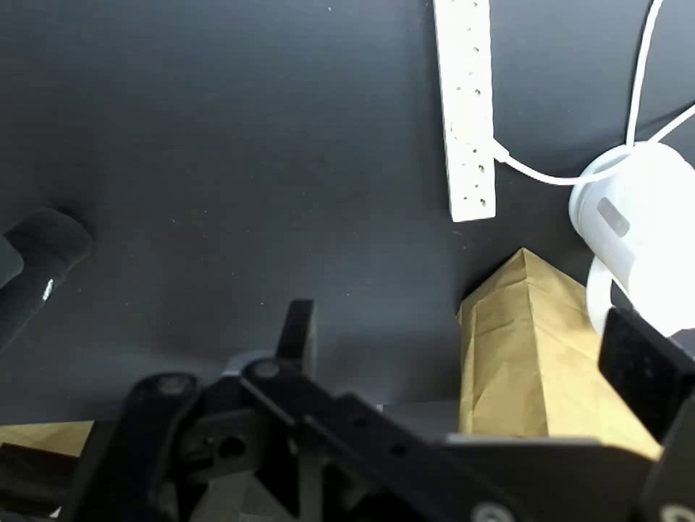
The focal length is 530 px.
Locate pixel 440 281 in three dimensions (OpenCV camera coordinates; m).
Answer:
(0.125, 0.028, 0.711)

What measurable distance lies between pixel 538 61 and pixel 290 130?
28.0 centimetres

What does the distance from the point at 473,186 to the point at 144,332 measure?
50.5cm

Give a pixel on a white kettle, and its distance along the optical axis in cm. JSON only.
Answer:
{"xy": [685, 231], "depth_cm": 46.2}

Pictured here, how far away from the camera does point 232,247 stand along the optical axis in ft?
2.288

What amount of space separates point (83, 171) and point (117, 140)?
64 millimetres

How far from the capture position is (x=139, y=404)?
0.338 feet

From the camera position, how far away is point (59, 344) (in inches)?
31.27

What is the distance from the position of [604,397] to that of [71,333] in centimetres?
70.8

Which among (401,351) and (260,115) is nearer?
(260,115)

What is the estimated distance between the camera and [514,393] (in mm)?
497

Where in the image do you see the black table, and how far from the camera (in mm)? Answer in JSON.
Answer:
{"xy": [258, 144], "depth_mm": 625}

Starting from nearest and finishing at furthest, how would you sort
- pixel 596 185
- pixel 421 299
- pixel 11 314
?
1. pixel 11 314
2. pixel 596 185
3. pixel 421 299

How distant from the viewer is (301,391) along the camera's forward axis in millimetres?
108

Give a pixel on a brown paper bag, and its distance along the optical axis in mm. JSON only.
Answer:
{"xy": [532, 349], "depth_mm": 525}

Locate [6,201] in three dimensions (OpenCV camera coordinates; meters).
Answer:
(-0.427, -0.075, 0.678)

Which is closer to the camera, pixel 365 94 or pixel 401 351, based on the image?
pixel 365 94

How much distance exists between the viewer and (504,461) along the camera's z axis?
9.1cm

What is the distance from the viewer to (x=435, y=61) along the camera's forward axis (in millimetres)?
566

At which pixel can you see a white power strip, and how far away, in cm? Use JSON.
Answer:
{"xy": [468, 108], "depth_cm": 56.2}

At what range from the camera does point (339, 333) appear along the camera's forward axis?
0.763 meters
